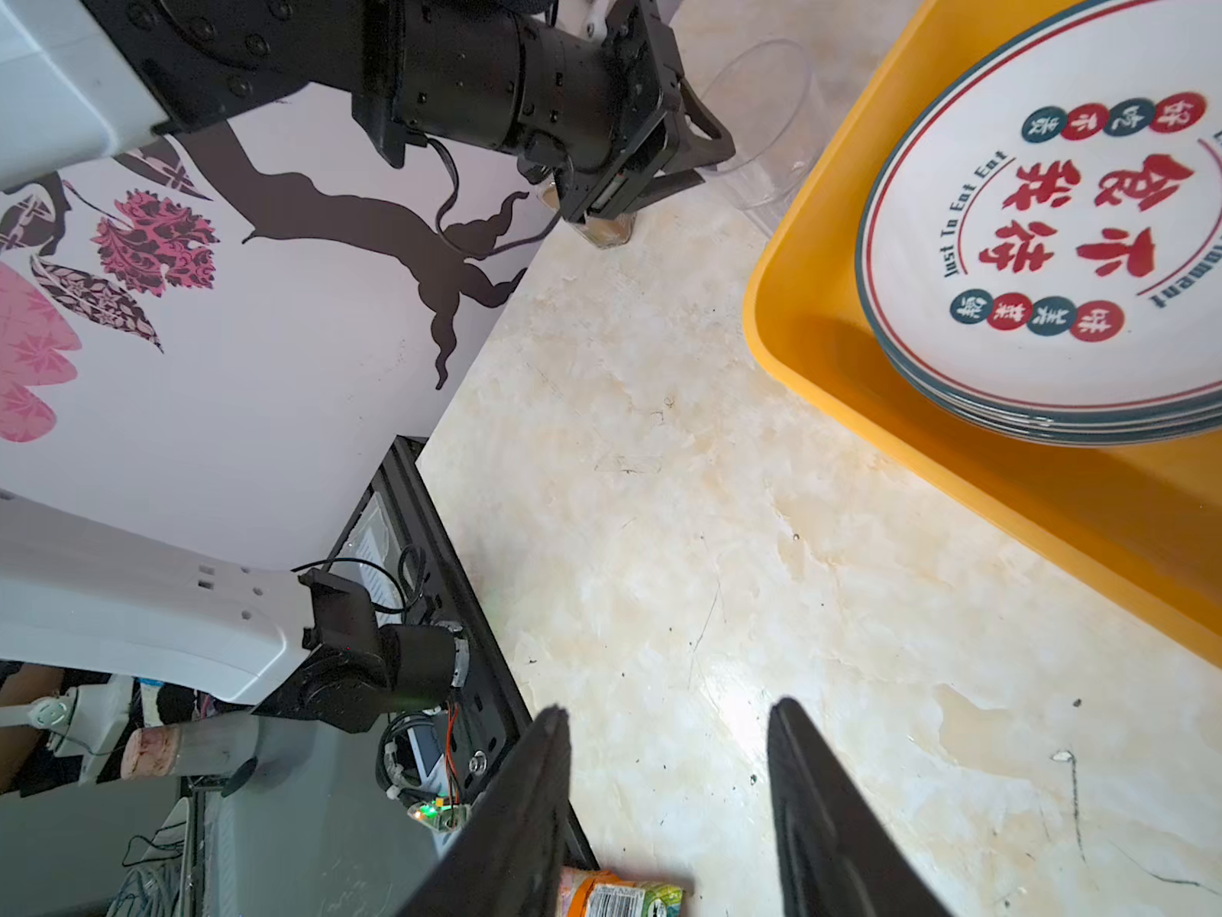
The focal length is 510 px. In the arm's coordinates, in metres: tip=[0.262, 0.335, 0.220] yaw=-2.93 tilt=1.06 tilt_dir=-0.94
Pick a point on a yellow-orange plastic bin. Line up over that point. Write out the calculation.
Yellow-orange plastic bin: pixel (1208, 526)
Where the gripper would land: (916, 710)
Error right in the image ≈ 0.121 m
Error up in the image ≈ 0.060 m
Image right, in the arm's axes = (cos(yaw), sin(yaw)) = (cos(-2.93), sin(-2.93)) = (-0.978, -0.210)
Image up, in the arm's axes = (-sin(yaw), cos(yaw)) = (0.210, -0.978)
Move = error right * image right + error up * image up = 0.121 * (-0.978, -0.210) + 0.060 * (0.210, -0.978) = (-0.106, -0.084) m
Target = tip + move = (0.262, 0.335) + (-0.106, -0.084) = (0.156, 0.251) m
Length of the move = sqrt((-0.106)^2 + (-0.084)^2) = 0.135 m
Already lined up (within 0.02 m)? 0.135 >= 0.02, so no
